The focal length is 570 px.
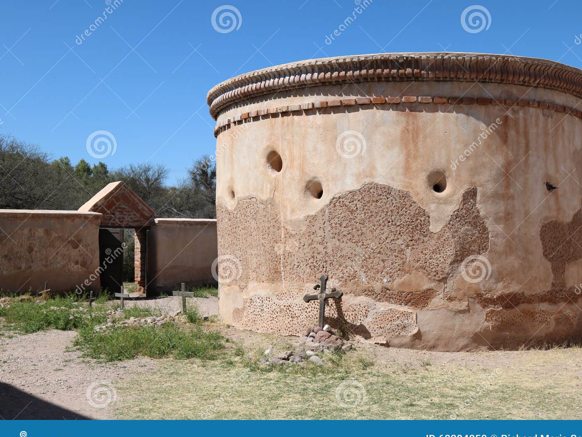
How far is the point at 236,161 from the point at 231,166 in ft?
0.67

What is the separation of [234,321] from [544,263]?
5.07 meters

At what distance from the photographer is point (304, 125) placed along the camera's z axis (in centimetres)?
876

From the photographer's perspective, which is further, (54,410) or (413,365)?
(413,365)

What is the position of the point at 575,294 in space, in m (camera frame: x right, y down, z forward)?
(4.49, 1.19, 9.03)

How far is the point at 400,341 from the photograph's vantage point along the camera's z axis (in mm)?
8144

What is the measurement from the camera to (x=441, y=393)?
630cm

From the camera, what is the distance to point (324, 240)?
8.50 metres

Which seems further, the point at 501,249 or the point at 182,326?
the point at 182,326

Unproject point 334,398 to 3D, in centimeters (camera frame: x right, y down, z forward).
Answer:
(45, 189, 603)

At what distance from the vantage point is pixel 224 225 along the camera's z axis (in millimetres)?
10270

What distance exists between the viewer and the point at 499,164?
8.31m

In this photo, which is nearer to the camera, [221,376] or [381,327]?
[221,376]

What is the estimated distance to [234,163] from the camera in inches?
391

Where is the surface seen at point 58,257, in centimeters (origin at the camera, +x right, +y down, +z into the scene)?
(-575, 97, 1415)

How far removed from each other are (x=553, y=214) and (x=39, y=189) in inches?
874

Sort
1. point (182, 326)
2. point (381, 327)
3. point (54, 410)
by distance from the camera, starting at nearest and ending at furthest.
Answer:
1. point (54, 410)
2. point (381, 327)
3. point (182, 326)

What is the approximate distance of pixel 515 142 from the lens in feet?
27.7

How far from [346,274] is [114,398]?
12.1ft

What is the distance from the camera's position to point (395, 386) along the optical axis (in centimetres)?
652

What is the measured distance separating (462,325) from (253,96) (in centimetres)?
485

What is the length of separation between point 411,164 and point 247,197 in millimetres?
2838

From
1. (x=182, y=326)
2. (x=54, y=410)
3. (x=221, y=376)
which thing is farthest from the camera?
(x=182, y=326)
